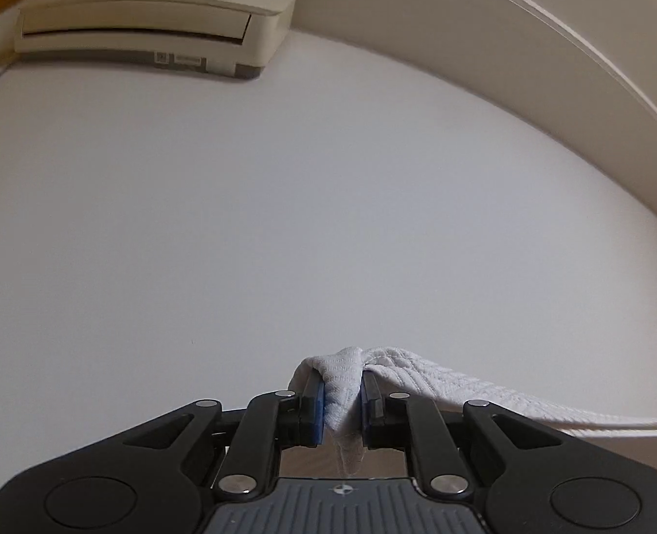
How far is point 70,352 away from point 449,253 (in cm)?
60.9

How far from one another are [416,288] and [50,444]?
58.3 centimetres

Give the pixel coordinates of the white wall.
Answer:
(291, 212)

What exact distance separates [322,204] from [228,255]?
17.5 cm

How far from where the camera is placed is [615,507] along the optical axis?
1.53 inches

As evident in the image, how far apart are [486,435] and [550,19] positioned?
1074mm

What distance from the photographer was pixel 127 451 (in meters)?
0.062

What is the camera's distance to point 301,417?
9.4cm

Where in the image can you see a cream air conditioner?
(145,23)

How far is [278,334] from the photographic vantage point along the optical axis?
1.577 feet

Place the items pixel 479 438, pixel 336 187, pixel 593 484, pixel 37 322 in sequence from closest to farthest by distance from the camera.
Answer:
1. pixel 593 484
2. pixel 479 438
3. pixel 37 322
4. pixel 336 187

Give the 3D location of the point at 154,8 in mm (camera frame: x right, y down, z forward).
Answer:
(-369, -552, 555)

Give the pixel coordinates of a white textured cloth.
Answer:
[443, 384]

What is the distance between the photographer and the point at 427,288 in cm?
56.6

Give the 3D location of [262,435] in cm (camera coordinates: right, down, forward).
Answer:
(-1.5, 3.8, 7.6)

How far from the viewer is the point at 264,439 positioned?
2.93 inches

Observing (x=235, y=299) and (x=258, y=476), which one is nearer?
(x=258, y=476)

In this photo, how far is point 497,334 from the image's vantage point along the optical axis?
1.852 ft

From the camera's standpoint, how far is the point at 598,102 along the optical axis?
0.782m

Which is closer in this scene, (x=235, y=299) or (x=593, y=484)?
(x=593, y=484)
